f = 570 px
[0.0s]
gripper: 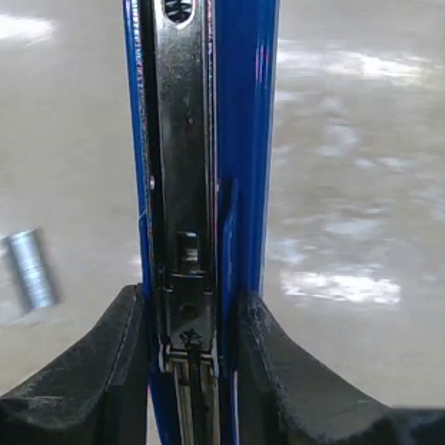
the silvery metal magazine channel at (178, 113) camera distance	4.2 inches.
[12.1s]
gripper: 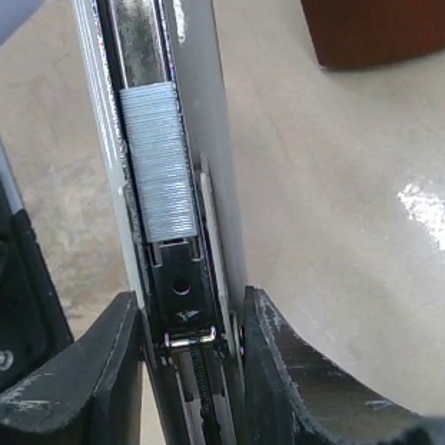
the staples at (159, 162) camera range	5.1 inches.
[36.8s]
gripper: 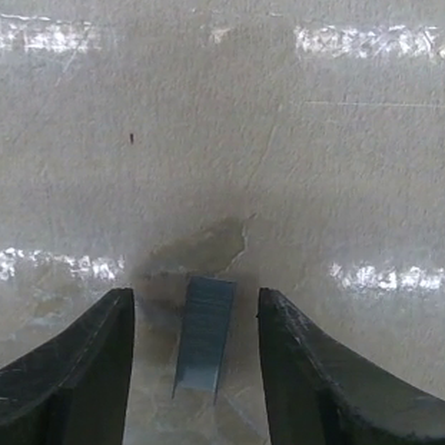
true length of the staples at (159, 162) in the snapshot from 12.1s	1.4 inches.
